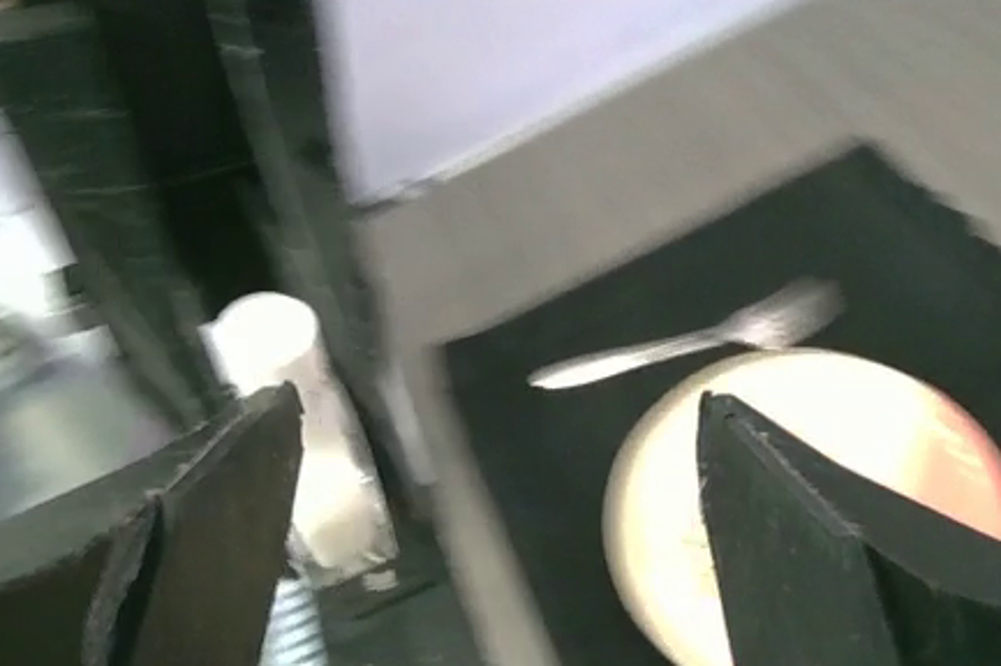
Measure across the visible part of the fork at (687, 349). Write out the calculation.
True span ≈ 17.5 cm
Endpoints: (581, 386), (839, 297)
Span in pixels = sqrt((839 - 581)^2 + (386 - 297)^2) = 273 px
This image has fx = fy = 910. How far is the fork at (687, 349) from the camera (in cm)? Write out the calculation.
Depth = focal length * true span / span in pixels = 910 * 17.5 / 273 = 58.3 cm
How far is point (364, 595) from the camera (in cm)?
56.1
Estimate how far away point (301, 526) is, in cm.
17.4
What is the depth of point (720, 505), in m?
0.127
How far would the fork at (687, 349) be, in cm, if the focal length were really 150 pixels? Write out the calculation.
Depth = focal length * true span / span in pixels = 150 * 17.5 / 273 = 9.6 cm
